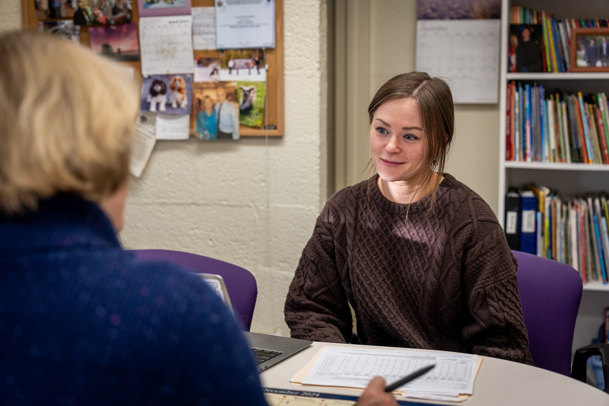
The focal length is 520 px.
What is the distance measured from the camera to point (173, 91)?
216 centimetres

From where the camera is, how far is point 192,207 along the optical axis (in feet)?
7.38

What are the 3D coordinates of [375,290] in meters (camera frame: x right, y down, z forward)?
(0.19, 0.23, 1.40)

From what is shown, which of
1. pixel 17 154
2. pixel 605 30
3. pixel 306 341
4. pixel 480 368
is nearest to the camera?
pixel 17 154

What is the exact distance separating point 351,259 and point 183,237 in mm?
1061

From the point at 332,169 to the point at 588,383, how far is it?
1465 millimetres

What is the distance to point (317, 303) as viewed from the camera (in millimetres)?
1443

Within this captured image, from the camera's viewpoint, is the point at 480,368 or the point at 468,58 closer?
the point at 480,368

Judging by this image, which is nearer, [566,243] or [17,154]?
[17,154]

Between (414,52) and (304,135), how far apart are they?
707 millimetres

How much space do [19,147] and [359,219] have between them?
1.10 meters

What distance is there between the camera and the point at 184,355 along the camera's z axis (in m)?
0.47

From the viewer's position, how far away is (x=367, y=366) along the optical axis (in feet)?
3.34

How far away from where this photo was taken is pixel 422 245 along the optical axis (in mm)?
1391

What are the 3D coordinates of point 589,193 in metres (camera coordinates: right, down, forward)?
(1.27, -0.04, 2.34)

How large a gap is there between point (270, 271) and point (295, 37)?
0.95 m

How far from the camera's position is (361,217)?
1.49 m

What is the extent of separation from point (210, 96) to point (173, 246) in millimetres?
675

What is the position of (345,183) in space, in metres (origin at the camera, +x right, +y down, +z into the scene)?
(0.19, -0.09, 2.44)

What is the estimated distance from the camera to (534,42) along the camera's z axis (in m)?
2.13

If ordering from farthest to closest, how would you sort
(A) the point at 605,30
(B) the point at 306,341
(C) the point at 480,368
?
(A) the point at 605,30 > (B) the point at 306,341 > (C) the point at 480,368

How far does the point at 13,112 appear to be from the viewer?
0.48 meters

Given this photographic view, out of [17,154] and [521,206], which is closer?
[17,154]
